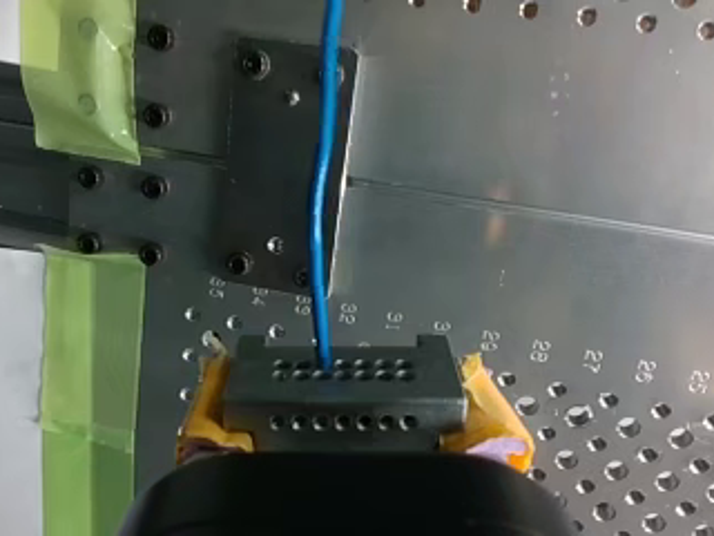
- the dark screwed plate at 273,168 depth estimate: 27 centimetres
- the spot at pixel 43,175 camera range: 30 centimetres
- Euclidean the spot at pixel 43,175–the dark screwed plate at 273,168: 11 centimetres
- sensor-to-spot at pixel 18,83 distance: 29 centimetres
